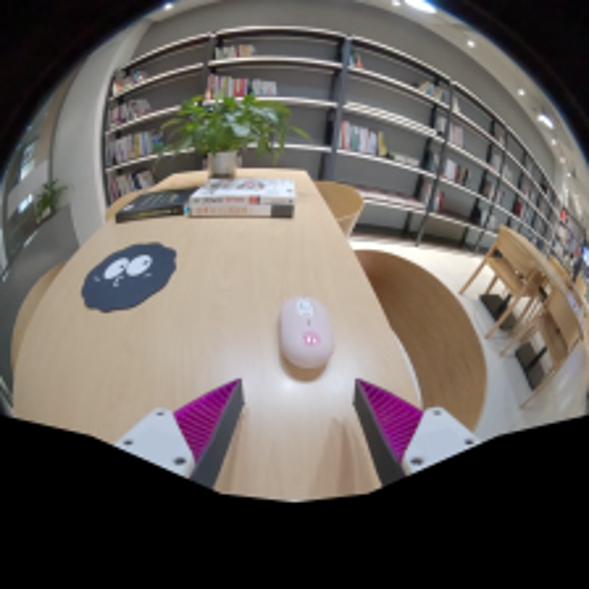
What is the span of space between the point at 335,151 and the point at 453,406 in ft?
6.152

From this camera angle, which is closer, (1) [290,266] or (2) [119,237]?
(1) [290,266]

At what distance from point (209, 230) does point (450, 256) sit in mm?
2760

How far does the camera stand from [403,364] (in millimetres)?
257

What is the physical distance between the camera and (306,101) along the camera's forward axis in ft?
4.312

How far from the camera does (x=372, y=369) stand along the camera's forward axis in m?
0.249

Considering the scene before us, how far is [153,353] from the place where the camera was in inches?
9.06

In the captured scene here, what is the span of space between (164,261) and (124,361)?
0.209m

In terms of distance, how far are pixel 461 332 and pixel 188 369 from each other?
0.439m

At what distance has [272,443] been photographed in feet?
0.583

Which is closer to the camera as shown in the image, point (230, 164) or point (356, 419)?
point (356, 419)

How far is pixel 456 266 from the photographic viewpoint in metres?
2.093

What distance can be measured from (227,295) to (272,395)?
0.525ft

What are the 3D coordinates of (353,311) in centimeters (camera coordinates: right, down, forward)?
(8.3, 2.5, 32.0)

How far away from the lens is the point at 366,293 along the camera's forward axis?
354mm

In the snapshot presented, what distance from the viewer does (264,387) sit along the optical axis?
221 millimetres

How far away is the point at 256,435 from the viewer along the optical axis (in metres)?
0.182

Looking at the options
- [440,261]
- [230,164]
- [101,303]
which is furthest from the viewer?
[440,261]

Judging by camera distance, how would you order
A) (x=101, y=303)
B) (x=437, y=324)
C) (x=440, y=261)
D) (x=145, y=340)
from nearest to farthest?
(x=145, y=340) → (x=101, y=303) → (x=437, y=324) → (x=440, y=261)

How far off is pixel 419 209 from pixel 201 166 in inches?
85.34

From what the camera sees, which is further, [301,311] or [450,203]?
[450,203]

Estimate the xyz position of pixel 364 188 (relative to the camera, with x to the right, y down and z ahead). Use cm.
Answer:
(68.4, -104.7, 203.9)

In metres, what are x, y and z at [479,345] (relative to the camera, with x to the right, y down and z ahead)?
(0.308, 0.087, 0.281)
